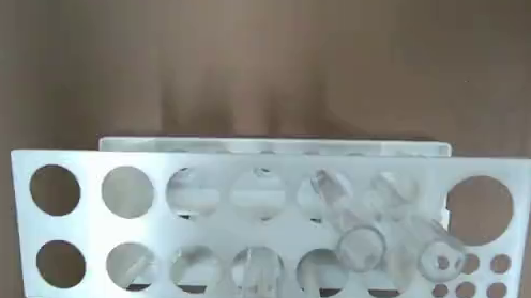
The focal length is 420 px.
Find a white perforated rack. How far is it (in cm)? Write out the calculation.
Pixel: (162, 222)
Edges: (19, 220), (526, 234)
Size in pixels = √((526 - 19)² + (234 - 220)²) = 507 px
Actual size ≈ 22.1 cm
Distance from the camera = focal length × actual size / size in pixels = 420 × 22.1 / 507 = 18.3 cm
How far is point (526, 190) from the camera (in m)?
0.172
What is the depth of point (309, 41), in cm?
25.6
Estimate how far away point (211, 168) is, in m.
0.174
